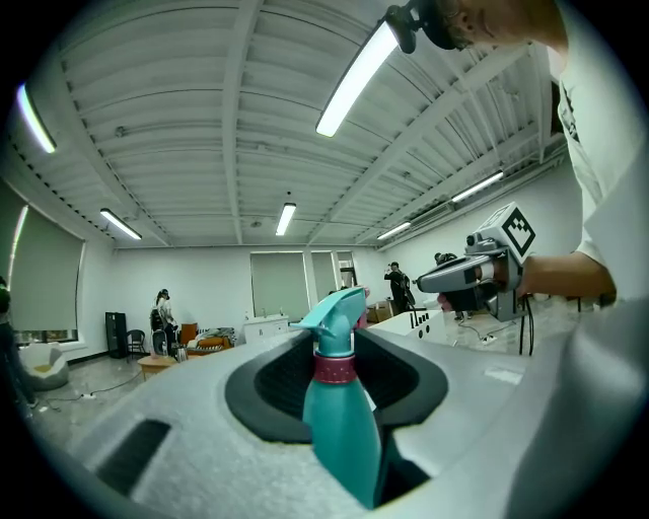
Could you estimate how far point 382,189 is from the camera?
8.963 feet

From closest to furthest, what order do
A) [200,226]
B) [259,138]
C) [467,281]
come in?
[467,281], [259,138], [200,226]

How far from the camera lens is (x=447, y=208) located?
327.9cm

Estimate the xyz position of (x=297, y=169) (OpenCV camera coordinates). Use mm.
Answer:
(-435, -1260, 1997)

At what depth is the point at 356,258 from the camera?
544.2 centimetres

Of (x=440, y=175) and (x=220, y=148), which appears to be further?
(x=440, y=175)

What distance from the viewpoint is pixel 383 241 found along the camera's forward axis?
560.8cm

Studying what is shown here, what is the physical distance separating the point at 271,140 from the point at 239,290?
11.370 feet

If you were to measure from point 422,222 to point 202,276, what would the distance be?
242.34 inches

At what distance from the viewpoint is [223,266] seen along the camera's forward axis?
3.539m

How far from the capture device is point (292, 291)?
426.5cm

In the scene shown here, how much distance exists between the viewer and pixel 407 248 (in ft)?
16.774

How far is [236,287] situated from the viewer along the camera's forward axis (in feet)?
11.704

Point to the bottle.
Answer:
(342,417)

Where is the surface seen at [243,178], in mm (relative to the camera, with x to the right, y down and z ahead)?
(-1222, -1146, 1920)

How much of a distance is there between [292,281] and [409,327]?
10.947 feet

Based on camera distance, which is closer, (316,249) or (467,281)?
(467,281)

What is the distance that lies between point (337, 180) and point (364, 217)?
169.4 cm
